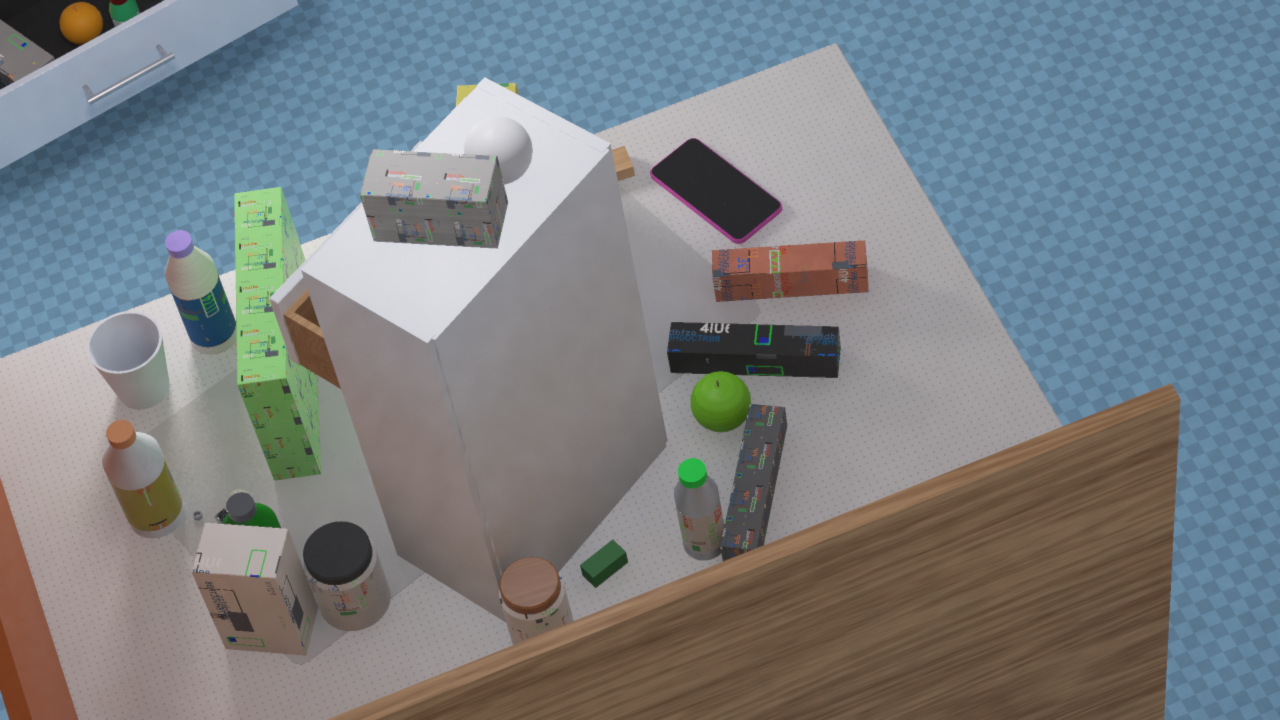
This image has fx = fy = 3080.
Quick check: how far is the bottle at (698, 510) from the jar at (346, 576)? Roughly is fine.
Roughly 38cm in a straight line.
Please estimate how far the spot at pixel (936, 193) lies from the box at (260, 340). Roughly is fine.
approx 153cm
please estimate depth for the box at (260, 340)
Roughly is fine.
334cm from the camera.
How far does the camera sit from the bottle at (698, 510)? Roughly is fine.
Around 326cm.
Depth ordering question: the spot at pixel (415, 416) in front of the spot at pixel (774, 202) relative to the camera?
yep
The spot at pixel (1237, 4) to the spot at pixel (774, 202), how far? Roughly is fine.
Around 141cm, point to point.
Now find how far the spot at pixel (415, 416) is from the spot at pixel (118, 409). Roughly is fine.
62cm
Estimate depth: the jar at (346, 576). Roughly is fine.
Depth: 325cm.
